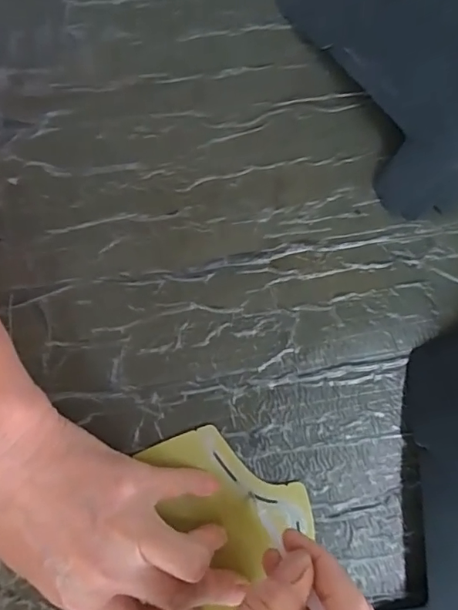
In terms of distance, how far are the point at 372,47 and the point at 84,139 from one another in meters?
0.20

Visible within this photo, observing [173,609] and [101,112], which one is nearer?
[173,609]

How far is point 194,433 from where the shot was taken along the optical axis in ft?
0.95

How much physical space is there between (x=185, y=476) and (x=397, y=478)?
0.13m

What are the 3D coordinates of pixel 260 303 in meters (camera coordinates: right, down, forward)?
(0.020, -0.001, 0.311)

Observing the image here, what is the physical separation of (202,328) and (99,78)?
0.18 m

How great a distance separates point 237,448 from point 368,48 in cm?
26.7

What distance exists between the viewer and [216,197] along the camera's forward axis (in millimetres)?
320

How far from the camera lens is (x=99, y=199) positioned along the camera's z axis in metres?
0.31

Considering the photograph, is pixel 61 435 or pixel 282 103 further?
pixel 282 103

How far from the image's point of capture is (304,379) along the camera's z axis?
304 mm

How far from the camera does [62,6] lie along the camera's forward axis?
1.095 ft

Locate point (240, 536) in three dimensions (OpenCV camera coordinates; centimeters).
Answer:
(0.6, 13.0, 27.9)

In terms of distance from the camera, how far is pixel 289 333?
1.012 feet

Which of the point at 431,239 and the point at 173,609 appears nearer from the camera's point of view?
the point at 173,609

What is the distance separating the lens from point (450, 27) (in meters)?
0.31

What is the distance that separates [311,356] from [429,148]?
0.15 metres

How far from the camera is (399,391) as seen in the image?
307mm

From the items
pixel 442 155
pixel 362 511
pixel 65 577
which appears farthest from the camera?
pixel 442 155

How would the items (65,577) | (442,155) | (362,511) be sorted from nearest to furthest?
(65,577)
(362,511)
(442,155)

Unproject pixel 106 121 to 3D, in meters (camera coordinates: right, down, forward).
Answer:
(-0.080, -0.120, 0.322)

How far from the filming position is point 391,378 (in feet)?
1.01

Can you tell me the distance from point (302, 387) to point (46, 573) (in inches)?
6.57
